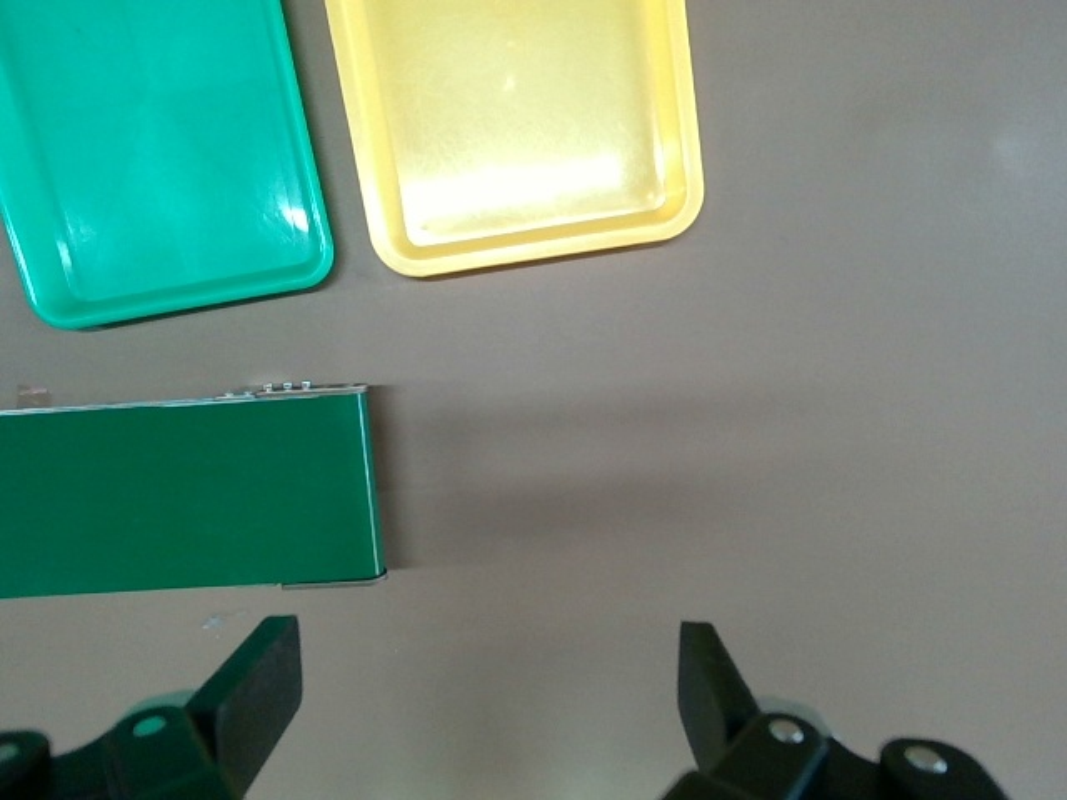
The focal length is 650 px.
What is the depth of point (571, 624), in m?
0.591
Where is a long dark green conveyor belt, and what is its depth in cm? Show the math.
Pixel: (165, 499)
Edges: (183, 400), (193, 587)
Apparent size = sqrt((193 - 183)^2 + (587 - 400)^2) = 187 px
Physical size ≈ 15.0 cm
Distance = focal length * physical size / apparent size = 650 * 15.0 / 187 = 52.1 cm
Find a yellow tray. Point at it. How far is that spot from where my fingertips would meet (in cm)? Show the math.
Where the fingertips would meet: pixel (495, 637), depth ≈ 16.4 cm
Yellow tray: pixel (515, 119), depth ≈ 51.1 cm
Forward = object depth - fingertip depth = 51.1 - 16.4 = 34.7 cm
Right of the fingertips ≈ -0.7 cm
Down from the fingertips ≈ -28.5 cm
Total distance = sqrt(forward^2 + right^2 + down^2) = sqrt(34.7^2 + (-0.7)^2 + (-28.5)^2) = 44.9 cm
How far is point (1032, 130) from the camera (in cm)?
51.4
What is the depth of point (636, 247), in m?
0.529
